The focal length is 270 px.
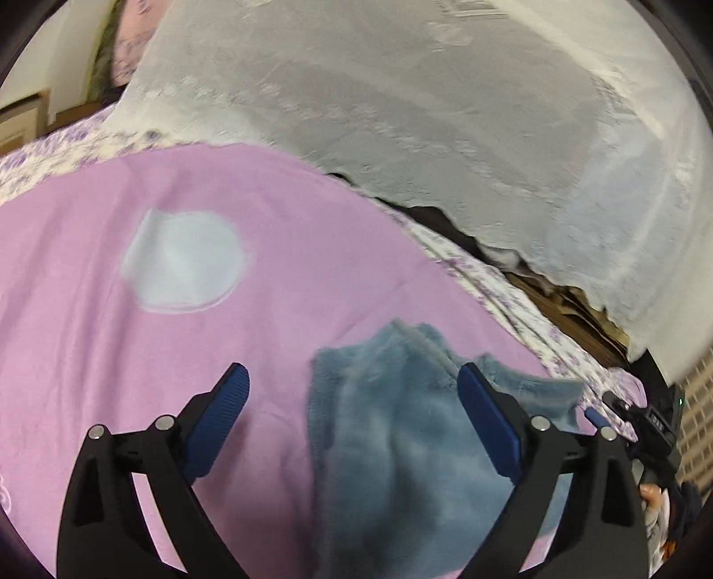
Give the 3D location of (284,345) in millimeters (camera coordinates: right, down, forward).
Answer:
(-58, 45, 227)

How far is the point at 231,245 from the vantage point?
11.27 inches

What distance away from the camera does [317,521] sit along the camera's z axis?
127 millimetres

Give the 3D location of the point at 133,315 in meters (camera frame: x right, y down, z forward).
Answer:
(-0.177, 0.018, 0.169)

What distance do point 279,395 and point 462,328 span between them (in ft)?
0.931

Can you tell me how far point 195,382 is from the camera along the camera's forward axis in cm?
16.4

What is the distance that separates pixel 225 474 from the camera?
0.127m

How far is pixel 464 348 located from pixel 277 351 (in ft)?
0.814

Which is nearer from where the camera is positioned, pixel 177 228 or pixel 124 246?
pixel 124 246

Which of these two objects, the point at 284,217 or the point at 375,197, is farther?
the point at 375,197

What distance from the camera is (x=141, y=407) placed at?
129 millimetres

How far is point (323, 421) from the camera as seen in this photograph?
0.597 feet

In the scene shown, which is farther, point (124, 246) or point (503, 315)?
point (503, 315)

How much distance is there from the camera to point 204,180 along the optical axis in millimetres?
355

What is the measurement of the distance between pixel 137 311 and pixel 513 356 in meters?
0.484

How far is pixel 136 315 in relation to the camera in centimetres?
17.1

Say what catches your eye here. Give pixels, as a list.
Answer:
- blue fleece garment (401, 446)
- pink bedspread (112, 356)

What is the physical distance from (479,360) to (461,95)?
51.3 centimetres
